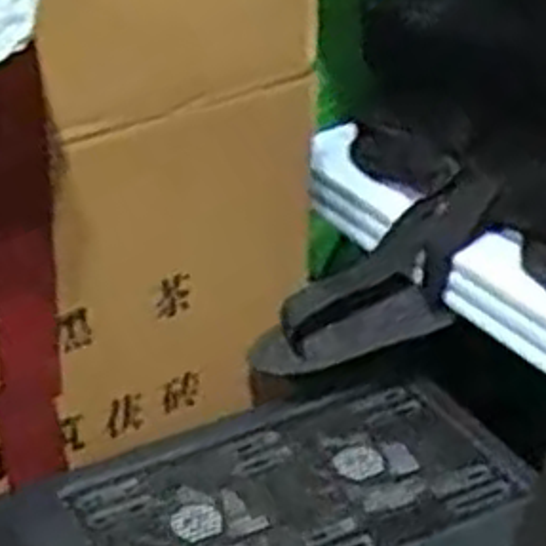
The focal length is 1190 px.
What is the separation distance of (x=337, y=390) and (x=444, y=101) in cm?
25.0

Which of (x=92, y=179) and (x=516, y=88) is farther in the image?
(x=516, y=88)

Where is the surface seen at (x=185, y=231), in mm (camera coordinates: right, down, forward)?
(-63, -30, 858)

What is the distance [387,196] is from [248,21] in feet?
0.868

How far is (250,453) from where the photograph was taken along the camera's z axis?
892 millimetres

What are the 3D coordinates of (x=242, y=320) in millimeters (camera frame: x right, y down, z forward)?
(-24, 36, 912)

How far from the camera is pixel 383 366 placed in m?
0.923

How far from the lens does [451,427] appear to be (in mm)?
902

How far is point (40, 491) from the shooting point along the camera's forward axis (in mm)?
823

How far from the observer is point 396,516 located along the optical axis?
84.1 cm

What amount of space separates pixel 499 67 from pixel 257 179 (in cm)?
21.9

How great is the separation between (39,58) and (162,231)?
0.186 m

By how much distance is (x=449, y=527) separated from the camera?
2.714 feet

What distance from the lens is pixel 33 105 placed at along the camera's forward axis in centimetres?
72.9

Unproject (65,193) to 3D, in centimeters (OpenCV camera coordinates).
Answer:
(-13.8, -5.3, 78.7)

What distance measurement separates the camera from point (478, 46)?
3.146 feet

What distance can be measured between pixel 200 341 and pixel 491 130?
10.89 inches

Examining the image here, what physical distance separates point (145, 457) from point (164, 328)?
0.316 feet

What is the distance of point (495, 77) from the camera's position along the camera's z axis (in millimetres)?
947

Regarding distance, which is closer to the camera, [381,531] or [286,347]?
[381,531]
